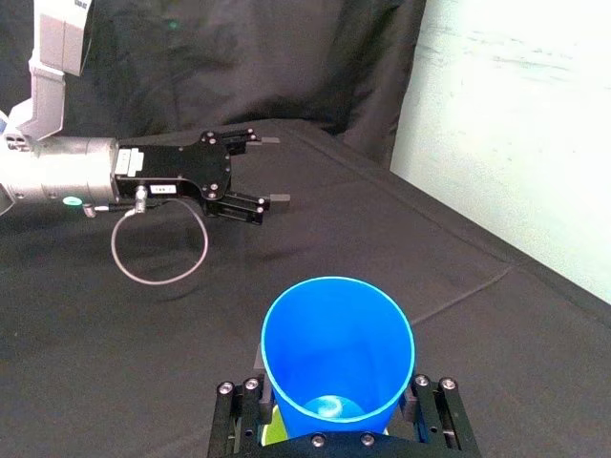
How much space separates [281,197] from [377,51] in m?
0.607

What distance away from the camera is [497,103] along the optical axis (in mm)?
719

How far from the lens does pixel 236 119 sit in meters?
0.782

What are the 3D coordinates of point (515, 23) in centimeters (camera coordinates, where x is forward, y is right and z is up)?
(65.5, 36.2, 37.3)

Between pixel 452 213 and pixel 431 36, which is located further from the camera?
pixel 431 36

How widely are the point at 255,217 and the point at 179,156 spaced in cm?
8.8

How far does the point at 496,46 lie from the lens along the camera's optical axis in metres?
0.692

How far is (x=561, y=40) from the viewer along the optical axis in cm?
59.8

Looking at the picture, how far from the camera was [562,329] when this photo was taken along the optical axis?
0.359 m

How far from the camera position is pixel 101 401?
0.926 ft

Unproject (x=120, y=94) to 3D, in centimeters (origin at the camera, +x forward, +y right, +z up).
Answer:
(66.7, -33.7, 25.1)

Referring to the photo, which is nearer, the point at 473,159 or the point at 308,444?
the point at 308,444

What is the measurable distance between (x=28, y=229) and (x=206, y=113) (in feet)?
1.316

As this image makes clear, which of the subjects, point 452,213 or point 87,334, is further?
point 452,213

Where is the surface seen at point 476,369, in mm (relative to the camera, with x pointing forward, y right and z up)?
(318, 143, -115)

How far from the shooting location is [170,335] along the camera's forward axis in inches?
13.20

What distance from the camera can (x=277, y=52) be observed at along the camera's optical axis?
0.726m

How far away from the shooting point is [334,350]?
18.7cm

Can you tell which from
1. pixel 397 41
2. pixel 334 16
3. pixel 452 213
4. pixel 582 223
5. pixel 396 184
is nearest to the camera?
pixel 452 213

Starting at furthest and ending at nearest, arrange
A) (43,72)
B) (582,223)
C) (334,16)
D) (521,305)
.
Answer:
(334,16) → (582,223) → (521,305) → (43,72)

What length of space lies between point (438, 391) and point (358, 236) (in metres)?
0.330

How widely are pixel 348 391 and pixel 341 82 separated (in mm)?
737

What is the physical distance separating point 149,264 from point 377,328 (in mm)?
317
